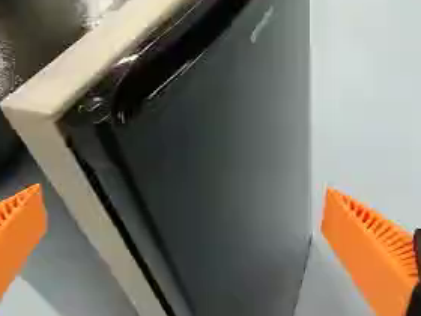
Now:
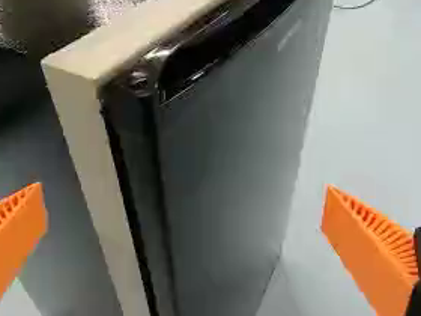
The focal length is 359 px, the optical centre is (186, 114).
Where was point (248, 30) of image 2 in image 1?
[212, 30]
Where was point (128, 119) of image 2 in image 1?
[93, 149]
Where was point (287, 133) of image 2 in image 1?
[288, 120]
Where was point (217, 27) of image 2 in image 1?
[177, 34]
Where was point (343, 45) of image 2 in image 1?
[341, 17]
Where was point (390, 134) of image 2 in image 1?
[404, 98]
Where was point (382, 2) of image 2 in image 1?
out of view
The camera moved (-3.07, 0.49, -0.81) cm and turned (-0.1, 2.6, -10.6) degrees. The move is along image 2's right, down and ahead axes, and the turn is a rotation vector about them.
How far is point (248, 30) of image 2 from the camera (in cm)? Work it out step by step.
Same point in image 1: (212, 30)
Lens distortion: small
Corrected for the turn = (212, 30) rotated by (0.1, -2.6, 10.6) degrees = (211, 34)
Shift in x = 211 - 248 = -37 px
Pixels from centre = 211 - 186 = 25 px
Depth = (focal length · move right - pixels from centre · move ahead) / shift = (359 · (-3.07) - 25 · (-0.81)) / (-37) = (-1102.13 - (-20.25)) / (-37) = -1081.88 / (-37) = 29.2 cm
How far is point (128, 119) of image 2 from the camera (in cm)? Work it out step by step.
Same point in image 1: (93, 149)
Lens distortion: small
Corrected for the turn = (93, 149) rotated by (0.1, -2.6, 10.6) degrees = (71, 129)
Shift in x = 71 - 128 = -57 px
Pixels from centre = 71 - 186 = -115 px
Depth = (focal length · move right - pixels from centre · move ahead) / shift = (359 · (-3.07) - (-115) · (-0.81)) / (-57) = (-1102.13 - 93.15) / (-57) = -1195.28 / (-57) = 21.0 cm
